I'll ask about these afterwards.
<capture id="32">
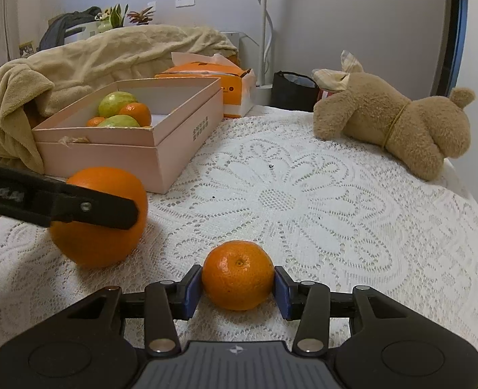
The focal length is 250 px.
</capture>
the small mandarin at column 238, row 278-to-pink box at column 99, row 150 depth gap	0.097 m.
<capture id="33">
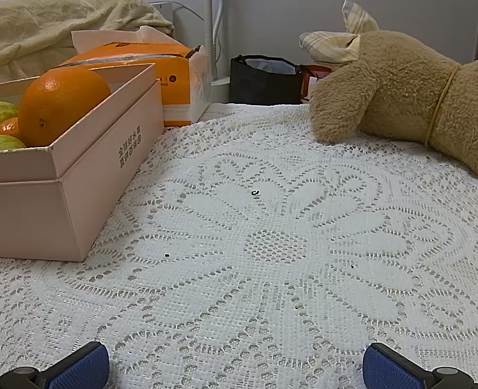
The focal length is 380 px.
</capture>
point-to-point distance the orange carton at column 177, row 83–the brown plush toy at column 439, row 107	0.229 m.
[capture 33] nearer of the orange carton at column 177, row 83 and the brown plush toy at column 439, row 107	The brown plush toy.
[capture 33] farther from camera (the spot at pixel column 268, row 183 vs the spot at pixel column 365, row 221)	The spot at pixel column 268, row 183.
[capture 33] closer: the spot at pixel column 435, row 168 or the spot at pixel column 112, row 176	The spot at pixel column 112, row 176.
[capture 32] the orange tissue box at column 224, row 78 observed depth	0.340 m.
